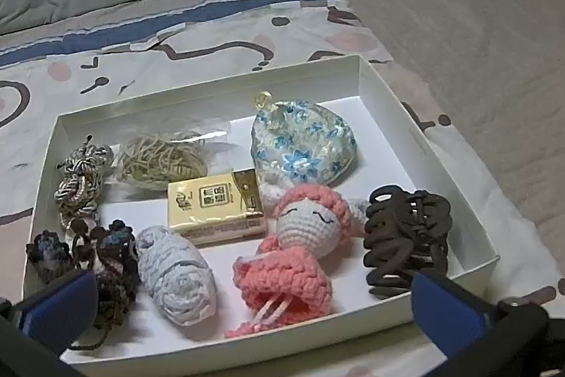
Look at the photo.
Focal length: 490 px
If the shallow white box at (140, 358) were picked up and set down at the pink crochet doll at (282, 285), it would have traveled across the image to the right.
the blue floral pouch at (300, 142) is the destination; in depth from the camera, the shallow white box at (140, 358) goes farther
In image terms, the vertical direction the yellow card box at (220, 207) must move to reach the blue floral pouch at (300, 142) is up.
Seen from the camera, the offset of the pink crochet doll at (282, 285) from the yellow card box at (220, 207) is 2 in to the right, 2 in down and 3 in back.
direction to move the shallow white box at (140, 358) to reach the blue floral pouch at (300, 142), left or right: right
